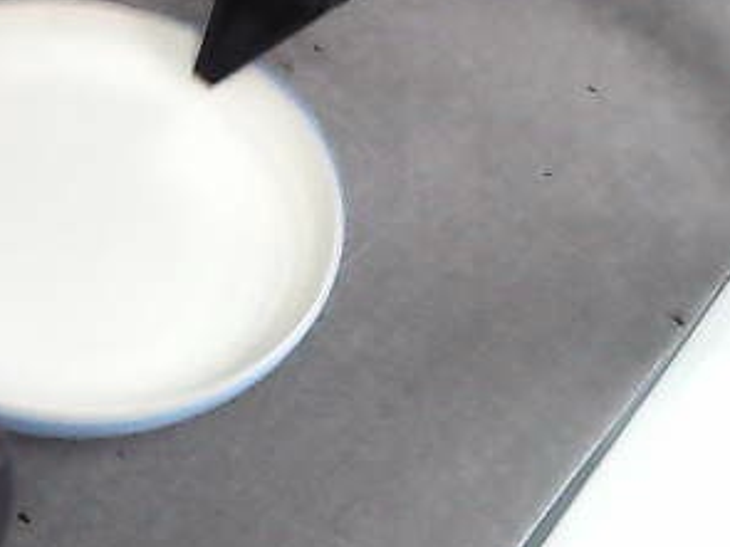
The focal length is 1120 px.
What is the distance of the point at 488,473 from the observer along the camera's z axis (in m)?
0.500

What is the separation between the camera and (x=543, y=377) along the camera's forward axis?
1.751ft

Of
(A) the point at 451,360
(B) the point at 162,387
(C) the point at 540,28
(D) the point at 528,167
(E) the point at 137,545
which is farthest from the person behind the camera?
(C) the point at 540,28

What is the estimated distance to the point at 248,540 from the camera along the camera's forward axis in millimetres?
462

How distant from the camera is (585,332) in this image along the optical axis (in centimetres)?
55.4

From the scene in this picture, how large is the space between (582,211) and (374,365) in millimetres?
157

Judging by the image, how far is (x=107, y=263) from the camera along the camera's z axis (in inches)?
20.03

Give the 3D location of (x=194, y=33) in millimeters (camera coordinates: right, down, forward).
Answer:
(-89, -125, 582)

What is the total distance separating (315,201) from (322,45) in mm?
124

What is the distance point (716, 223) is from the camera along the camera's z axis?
61.4 centimetres

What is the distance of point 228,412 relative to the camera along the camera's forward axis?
19.27 inches

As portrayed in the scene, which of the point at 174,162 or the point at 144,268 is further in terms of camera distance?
the point at 174,162

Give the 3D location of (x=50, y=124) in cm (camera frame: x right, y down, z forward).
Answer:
(-14.8, -7.1, 53.7)

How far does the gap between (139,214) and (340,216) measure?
0.093 m

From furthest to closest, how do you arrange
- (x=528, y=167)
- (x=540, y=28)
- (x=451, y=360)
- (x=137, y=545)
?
(x=540, y=28) → (x=528, y=167) → (x=451, y=360) → (x=137, y=545)

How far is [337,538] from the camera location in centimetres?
47.0

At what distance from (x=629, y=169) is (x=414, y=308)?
0.169 m

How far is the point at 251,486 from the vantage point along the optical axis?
1.558 feet

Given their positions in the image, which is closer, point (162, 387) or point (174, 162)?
point (162, 387)

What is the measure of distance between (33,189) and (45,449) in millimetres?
122

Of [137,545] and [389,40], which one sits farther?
[389,40]

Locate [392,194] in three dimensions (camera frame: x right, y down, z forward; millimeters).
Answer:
(14, -41, 579)

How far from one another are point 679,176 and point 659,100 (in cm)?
6.1
